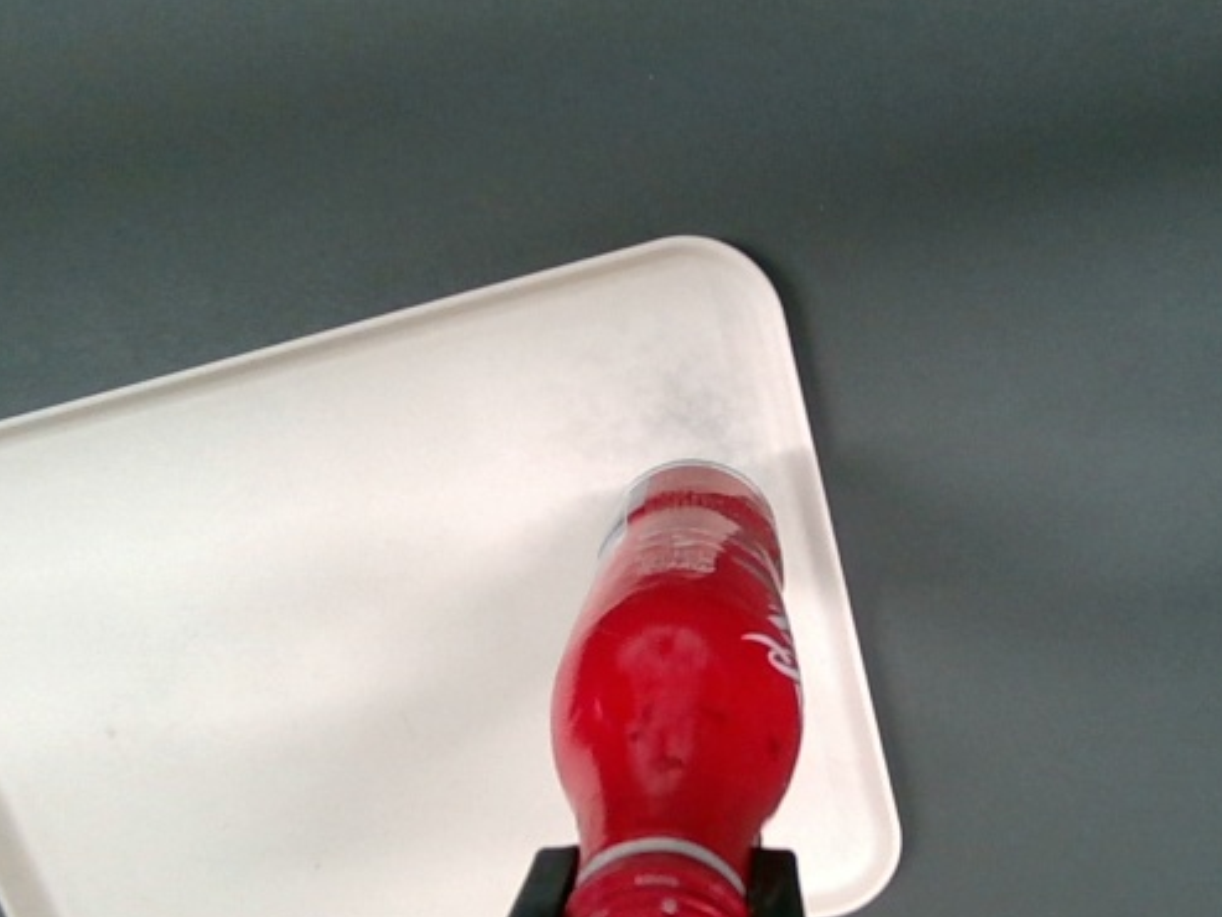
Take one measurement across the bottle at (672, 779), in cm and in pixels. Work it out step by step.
Physical size ≈ 4.0 cm
Edge pixels: (561, 779), (789, 779)
Size in the image = 789 − 561 = 228 px
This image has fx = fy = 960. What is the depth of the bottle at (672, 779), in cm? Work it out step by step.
Distance from the camera = focal length × physical size / size in the image = 960 × 4.0 / 228 = 16.8 cm
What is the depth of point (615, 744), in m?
0.159
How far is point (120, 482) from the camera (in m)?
0.365
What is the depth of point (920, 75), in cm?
31.6
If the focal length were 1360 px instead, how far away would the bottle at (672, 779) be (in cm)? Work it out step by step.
Distance from the camera = focal length × physical size / size in the image = 1360 × 4.0 / 228 = 23.9 cm
